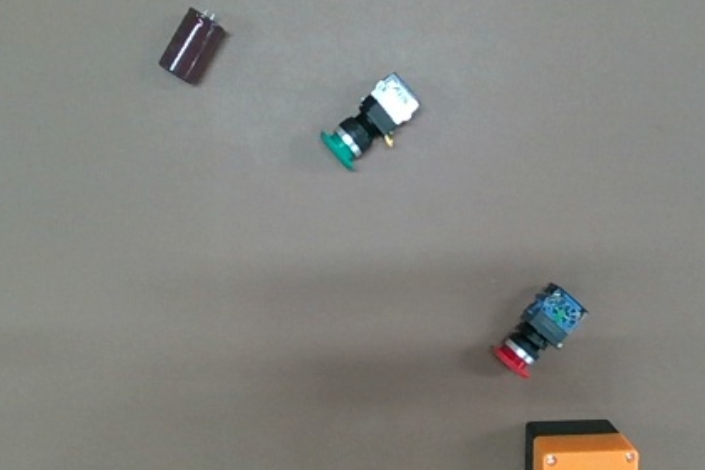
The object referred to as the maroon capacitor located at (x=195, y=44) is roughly 5.3 centimetres long.
